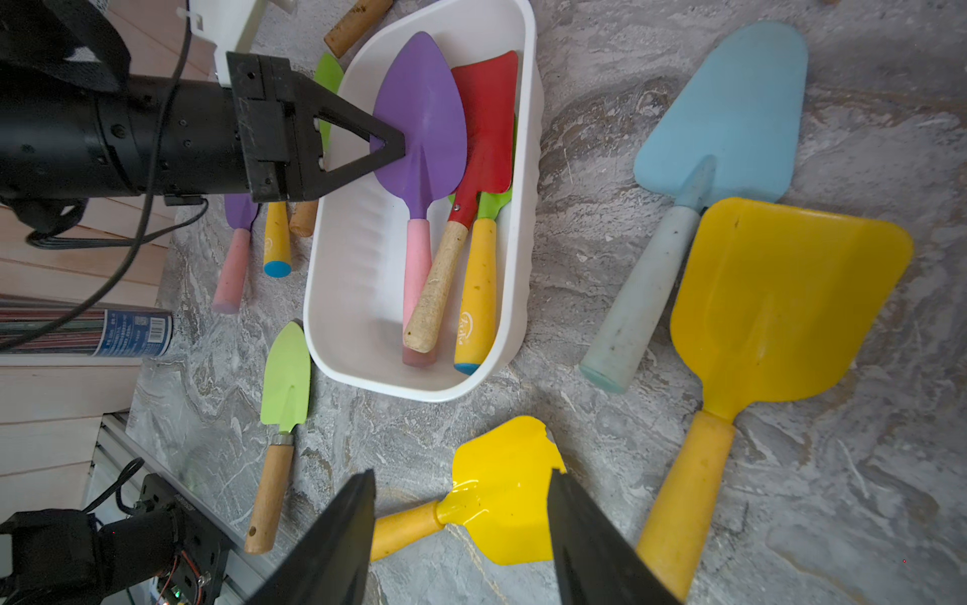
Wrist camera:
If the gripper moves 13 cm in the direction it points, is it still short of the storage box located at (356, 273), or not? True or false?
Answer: True
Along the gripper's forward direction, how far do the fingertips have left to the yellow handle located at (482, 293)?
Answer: Approximately 14.0 cm
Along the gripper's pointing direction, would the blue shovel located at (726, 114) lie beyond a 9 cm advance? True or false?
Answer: True
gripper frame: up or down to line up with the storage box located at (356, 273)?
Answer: Down
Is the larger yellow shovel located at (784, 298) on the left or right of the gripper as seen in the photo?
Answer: Right
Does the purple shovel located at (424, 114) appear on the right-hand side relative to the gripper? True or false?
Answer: False
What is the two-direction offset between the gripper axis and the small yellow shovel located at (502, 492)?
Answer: Right: 2.4 cm and down: 11.7 cm
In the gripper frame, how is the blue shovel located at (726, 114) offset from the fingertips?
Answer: Right: 14.5 cm, up: 8.9 cm and forward: 15.0 cm
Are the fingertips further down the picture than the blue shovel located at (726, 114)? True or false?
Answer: True
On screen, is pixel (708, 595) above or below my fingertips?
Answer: Below
